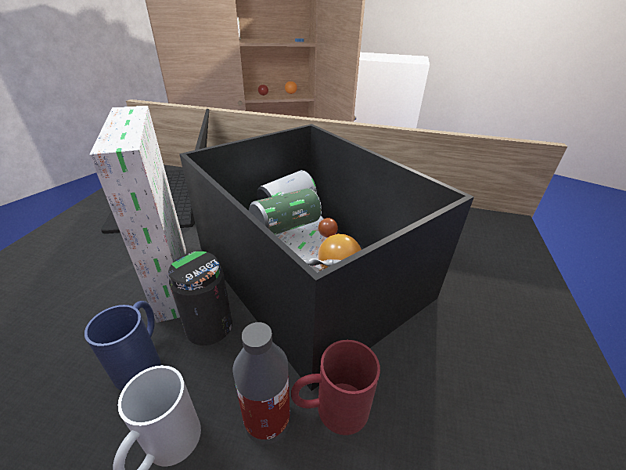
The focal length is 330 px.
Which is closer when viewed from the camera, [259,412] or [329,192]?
[259,412]

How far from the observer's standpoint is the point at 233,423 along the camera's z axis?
436 mm

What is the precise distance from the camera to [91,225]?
0.784 metres

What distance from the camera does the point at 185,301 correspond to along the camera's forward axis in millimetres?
464

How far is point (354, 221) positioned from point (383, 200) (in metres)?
0.109

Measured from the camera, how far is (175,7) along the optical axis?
163.7 cm

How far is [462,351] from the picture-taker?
1.746 ft

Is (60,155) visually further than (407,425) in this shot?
Yes

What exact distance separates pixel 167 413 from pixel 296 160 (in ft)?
1.834

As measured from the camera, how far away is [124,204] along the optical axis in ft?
1.408

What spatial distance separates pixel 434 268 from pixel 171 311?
17.48 inches

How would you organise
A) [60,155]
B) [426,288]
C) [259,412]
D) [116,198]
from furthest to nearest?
[60,155] → [426,288] → [116,198] → [259,412]

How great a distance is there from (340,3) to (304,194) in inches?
55.94

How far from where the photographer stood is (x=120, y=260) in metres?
0.688

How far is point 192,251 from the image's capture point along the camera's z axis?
718 mm

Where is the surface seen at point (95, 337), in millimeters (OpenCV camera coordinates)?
(-289, 136, 438)

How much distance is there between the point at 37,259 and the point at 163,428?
1.823 feet

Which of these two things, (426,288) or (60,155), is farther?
(60,155)

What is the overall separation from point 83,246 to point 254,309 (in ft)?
1.471

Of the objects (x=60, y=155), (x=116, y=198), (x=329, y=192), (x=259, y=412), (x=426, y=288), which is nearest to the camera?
(x=259, y=412)

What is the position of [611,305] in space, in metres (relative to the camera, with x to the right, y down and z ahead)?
(1.386, 0.325, 1.532)

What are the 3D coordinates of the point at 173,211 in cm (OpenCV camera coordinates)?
(-26.4, -4.5, 62.4)

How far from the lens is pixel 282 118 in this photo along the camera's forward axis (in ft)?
2.932
